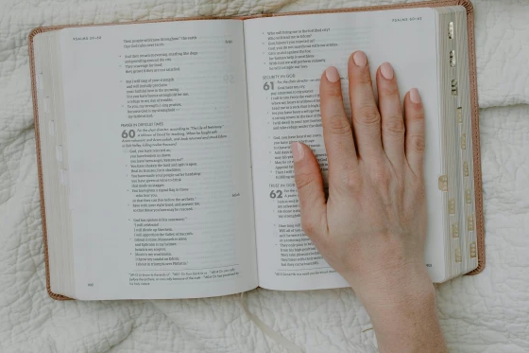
Does the gap between the lens and the open book exceed 34 cm? Answer in JSON. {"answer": true}
camera to the right page at pixel 300,119 distance pls
Use centimeters. Answer in JSON. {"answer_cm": 67.8}
Quick one: depth of the spot at pixel 122,250? Use centimeters. Answer in JSON. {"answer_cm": 69.2}
Depth estimate for the book page at pixel 159,160, please. Use centimeters. Answer in JSON. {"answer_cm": 68.0}
What is the distance between the camera and the spot at pixel 447,196? Use centimeters. Answer in JSON. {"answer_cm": 68.7}
Estimate how far from the lens the spot at pixel 166,263 is. Use centimeters. Answer in JSON. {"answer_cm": 68.7}
Along the viewing direction, how far away is the spot at pixel 261,118? Use centimeters. Answer in JSON. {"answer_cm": 68.3}
